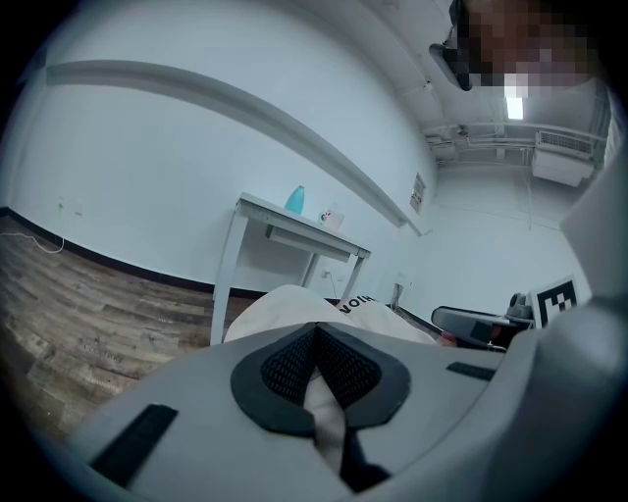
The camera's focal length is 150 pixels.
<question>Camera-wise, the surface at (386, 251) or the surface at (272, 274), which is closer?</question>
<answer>the surface at (272, 274)</answer>
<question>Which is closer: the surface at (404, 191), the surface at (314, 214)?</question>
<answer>the surface at (314, 214)</answer>
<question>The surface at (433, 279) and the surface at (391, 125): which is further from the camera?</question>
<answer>the surface at (433, 279)</answer>
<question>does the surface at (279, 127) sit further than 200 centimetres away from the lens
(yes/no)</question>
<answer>no</answer>
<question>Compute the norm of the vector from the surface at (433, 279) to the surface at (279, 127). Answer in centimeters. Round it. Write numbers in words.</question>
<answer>two hundred eighty centimetres</answer>
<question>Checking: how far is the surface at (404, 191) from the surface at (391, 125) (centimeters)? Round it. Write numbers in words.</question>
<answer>eighty-three centimetres</answer>
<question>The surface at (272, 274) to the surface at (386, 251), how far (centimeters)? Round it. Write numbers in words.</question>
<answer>one hundred fifty-eight centimetres</answer>
